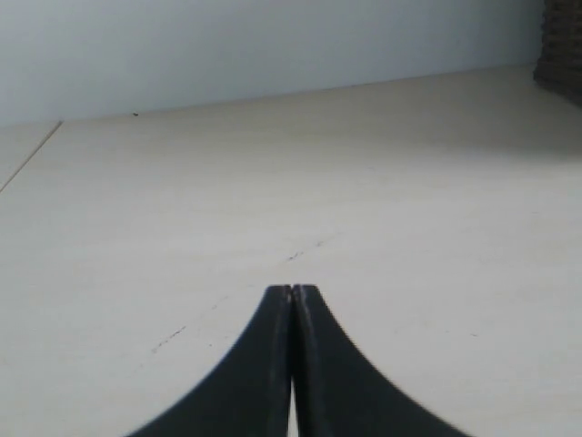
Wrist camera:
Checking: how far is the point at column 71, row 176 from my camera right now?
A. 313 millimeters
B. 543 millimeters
B. 543 millimeters
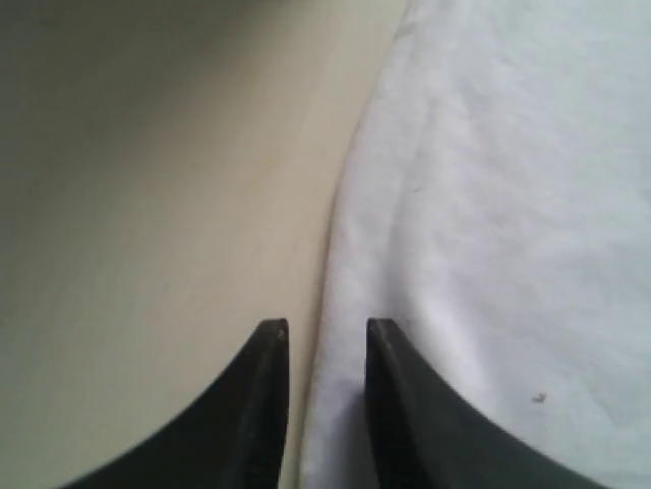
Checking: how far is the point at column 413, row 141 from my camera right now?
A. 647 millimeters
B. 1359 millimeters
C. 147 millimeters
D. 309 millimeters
C. 147 millimeters
